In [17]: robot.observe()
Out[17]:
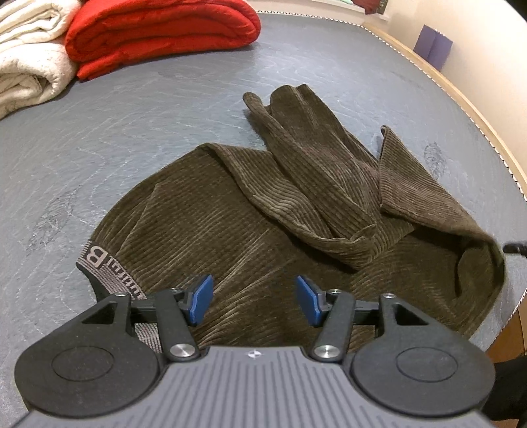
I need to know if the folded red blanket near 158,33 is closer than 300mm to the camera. No
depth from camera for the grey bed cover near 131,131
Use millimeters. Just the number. 412
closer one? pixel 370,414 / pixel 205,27 pixel 370,414
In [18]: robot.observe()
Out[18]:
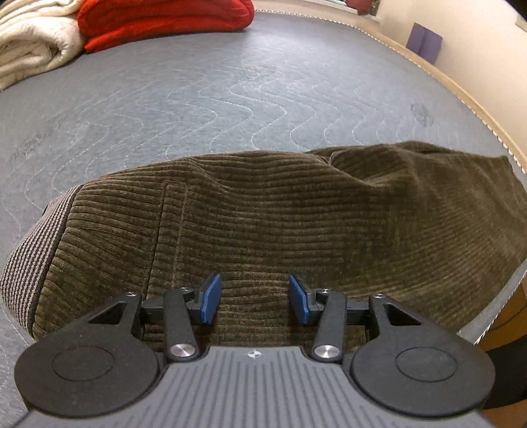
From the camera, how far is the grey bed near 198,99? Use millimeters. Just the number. 355
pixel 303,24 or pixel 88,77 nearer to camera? pixel 88,77
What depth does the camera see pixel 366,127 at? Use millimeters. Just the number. 370
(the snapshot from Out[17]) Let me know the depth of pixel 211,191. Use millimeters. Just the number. 351
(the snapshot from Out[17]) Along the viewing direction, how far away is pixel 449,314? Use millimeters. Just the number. 277
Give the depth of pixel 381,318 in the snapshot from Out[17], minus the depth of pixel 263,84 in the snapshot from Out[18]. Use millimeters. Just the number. -335
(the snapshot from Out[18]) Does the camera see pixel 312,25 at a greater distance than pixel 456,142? Yes
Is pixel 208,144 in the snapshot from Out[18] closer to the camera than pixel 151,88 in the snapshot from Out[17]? Yes
